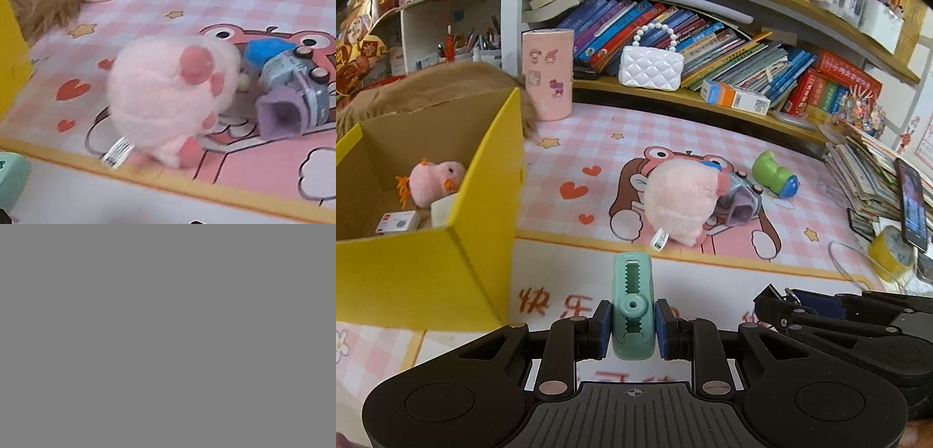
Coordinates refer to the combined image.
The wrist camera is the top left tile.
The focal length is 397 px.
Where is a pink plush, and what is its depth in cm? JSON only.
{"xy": [165, 97], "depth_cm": 23.0}
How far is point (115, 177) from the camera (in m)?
0.27
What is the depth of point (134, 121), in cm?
23.9
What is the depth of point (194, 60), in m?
0.22
